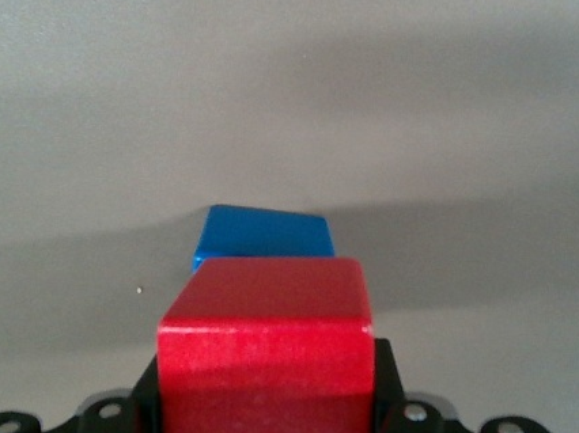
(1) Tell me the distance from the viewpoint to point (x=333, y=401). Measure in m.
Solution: 0.129 m.
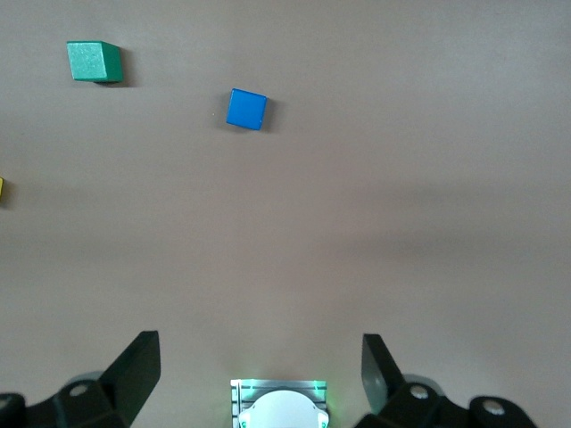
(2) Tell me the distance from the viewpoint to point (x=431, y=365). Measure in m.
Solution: 0.685 m.
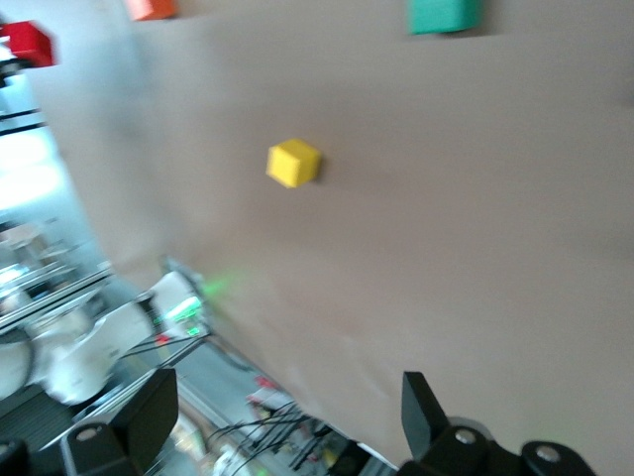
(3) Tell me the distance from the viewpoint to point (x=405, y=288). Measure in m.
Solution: 0.578 m.
